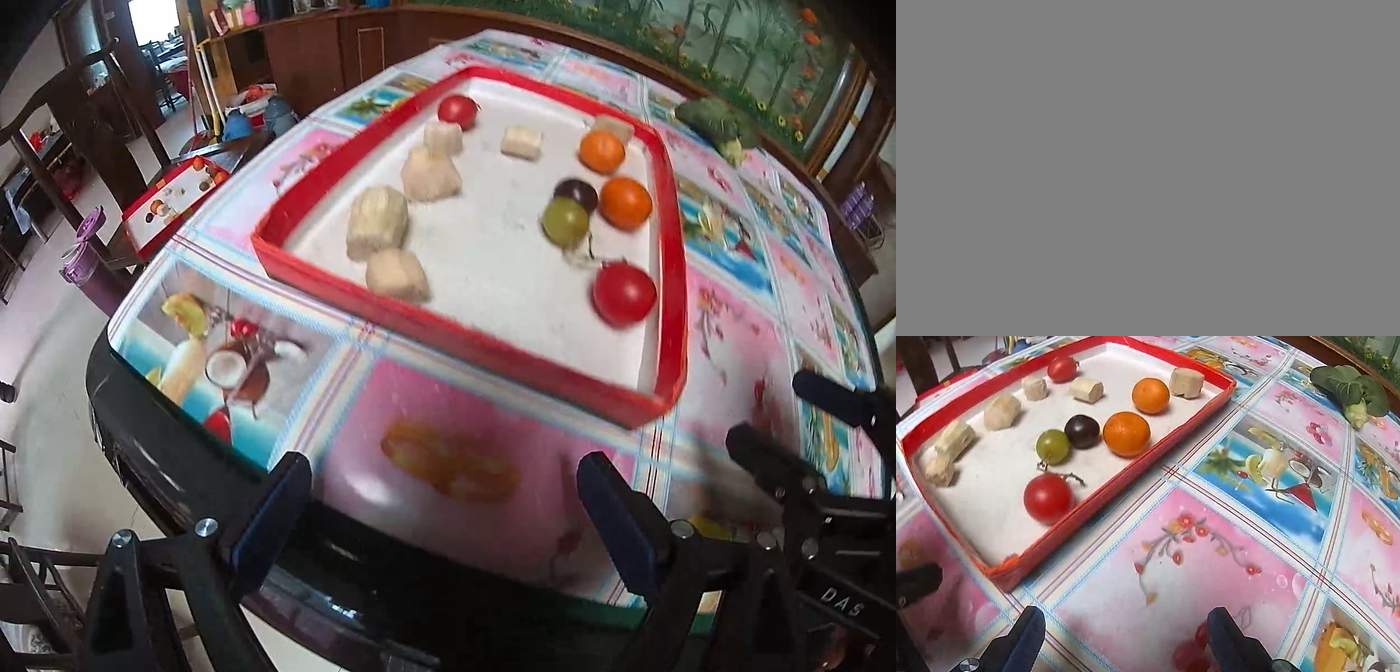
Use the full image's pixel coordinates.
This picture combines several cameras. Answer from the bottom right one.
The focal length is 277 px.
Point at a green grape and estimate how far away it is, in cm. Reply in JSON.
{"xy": [1051, 447], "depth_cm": 18.7}
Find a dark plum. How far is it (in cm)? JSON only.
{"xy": [1082, 431], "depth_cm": 19.8}
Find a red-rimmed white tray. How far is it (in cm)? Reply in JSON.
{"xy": [1058, 533], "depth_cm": 14.8}
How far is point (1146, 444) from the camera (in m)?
0.20
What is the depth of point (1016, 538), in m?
0.17
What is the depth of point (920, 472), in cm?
20.0
